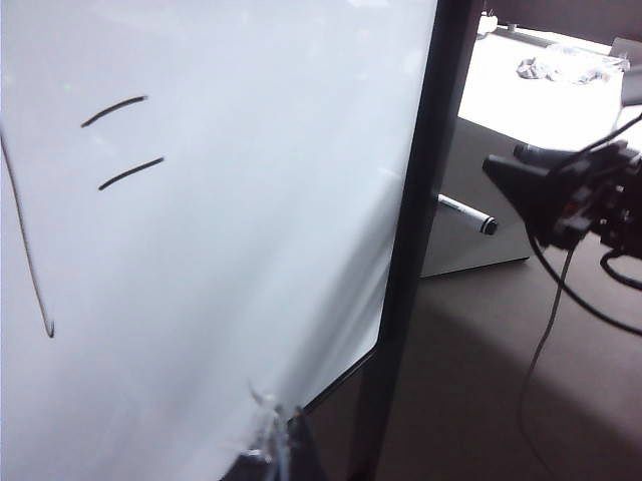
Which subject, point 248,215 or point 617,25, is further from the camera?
point 617,25

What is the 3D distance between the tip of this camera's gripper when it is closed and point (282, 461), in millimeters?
7

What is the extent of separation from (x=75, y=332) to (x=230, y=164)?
10.7 cm

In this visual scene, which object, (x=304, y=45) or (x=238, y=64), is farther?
(x=304, y=45)

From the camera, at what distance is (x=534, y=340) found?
4.532 ft

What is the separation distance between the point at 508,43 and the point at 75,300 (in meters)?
1.385

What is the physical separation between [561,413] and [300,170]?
121.0 cm

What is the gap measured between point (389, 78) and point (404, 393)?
1066 millimetres

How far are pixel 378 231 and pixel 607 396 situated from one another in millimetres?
1182

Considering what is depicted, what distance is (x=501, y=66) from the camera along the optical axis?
1109 mm

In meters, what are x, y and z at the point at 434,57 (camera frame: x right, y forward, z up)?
(0.075, 0.327, 0.132)

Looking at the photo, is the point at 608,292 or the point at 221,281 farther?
the point at 608,292

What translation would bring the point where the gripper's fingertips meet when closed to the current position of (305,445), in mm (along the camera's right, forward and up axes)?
(5, -9, 0)

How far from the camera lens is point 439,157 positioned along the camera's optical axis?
1.223 ft

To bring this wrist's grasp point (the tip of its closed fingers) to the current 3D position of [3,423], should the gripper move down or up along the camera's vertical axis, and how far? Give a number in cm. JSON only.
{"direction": "down", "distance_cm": 4.4}

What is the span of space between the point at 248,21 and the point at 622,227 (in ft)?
0.929

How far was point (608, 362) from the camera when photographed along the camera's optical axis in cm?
132.4

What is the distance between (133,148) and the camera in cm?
19.1

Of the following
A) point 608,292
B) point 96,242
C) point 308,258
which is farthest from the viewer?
point 608,292

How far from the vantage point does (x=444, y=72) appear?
332 millimetres

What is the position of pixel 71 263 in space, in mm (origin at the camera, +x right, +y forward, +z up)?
(-109, 194, -9)

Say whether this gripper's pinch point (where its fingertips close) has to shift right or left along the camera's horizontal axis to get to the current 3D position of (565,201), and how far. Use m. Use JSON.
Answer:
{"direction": "right", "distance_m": 0.176}

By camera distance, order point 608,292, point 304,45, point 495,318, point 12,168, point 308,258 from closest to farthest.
point 12,168 < point 304,45 < point 308,258 < point 495,318 < point 608,292

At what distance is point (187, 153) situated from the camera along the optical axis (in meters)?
0.212

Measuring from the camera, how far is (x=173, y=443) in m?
0.304

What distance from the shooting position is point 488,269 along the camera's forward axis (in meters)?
1.634

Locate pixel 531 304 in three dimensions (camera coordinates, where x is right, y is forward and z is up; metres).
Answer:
(0.661, 1.499, -0.205)
